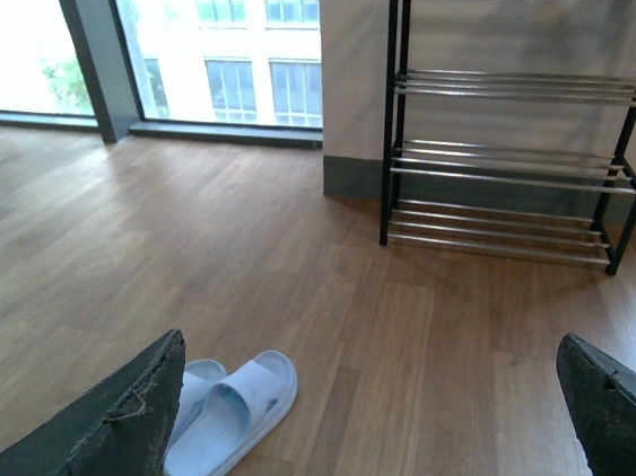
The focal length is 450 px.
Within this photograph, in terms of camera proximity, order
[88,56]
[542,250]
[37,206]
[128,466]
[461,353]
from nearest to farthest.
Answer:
1. [128,466]
2. [461,353]
3. [542,250]
4. [37,206]
5. [88,56]

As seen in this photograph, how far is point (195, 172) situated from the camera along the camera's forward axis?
1.466 meters

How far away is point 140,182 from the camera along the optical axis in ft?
4.616

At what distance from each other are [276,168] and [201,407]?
957 mm

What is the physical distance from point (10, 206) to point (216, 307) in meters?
0.793

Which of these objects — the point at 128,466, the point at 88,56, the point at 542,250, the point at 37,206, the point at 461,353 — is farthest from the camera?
the point at 88,56

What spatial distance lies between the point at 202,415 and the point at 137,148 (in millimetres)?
1264

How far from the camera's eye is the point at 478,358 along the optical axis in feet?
2.485

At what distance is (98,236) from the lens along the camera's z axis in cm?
113.5

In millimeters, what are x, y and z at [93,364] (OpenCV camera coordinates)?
(-387, 219, 781)

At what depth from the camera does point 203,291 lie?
3.069 feet

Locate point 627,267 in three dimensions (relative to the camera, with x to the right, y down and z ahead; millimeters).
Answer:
(690, 67, 969)

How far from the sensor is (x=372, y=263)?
1008mm

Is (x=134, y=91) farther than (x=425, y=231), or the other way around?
(x=134, y=91)

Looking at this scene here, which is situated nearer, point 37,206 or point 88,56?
point 37,206

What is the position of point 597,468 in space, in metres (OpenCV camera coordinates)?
(0.054, 0.045, 0.083)

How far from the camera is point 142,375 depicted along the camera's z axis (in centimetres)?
8.1

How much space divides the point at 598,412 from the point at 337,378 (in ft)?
2.224

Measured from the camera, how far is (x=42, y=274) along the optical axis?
1.004 metres

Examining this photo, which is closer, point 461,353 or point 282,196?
point 461,353

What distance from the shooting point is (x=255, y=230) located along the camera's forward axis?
114.4 cm

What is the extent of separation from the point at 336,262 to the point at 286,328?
23.6 centimetres

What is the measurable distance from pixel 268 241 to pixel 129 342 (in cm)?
39.5
